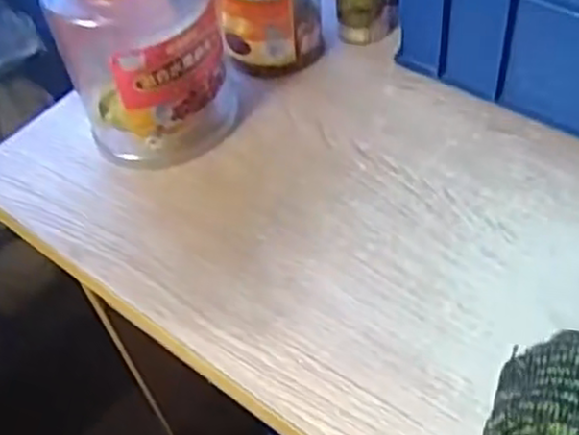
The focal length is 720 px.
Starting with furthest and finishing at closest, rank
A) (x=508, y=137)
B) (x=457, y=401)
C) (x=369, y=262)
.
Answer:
(x=508, y=137) > (x=369, y=262) > (x=457, y=401)

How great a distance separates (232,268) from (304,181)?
8.9 centimetres

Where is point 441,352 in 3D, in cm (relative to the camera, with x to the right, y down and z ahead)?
(9.3, 8.4, 43.3)

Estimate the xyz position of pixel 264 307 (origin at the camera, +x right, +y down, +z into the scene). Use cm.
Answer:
(-1.6, 5.9, 46.3)

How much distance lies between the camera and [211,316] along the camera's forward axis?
1.510 feet

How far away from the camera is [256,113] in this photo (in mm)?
580

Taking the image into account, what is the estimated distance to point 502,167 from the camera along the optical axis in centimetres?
52.5

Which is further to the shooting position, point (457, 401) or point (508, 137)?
point (508, 137)

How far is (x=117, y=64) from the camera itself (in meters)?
0.476

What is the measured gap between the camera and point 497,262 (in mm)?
473

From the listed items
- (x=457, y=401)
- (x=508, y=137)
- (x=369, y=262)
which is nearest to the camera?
(x=457, y=401)

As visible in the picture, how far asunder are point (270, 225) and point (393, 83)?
171mm

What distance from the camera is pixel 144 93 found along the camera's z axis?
1.636ft

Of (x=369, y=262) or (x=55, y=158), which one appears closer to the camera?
(x=369, y=262)

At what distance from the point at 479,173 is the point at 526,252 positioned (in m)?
0.075

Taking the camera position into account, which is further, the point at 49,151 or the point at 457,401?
the point at 49,151

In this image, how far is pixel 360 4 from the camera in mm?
595

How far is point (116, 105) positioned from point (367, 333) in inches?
9.26

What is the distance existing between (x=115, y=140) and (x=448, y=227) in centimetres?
26.3

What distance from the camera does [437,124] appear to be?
559 mm

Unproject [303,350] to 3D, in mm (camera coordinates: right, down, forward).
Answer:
(9, 84, 443)

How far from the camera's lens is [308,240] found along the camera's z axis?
0.493 m

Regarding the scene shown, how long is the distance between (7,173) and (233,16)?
8.22 inches
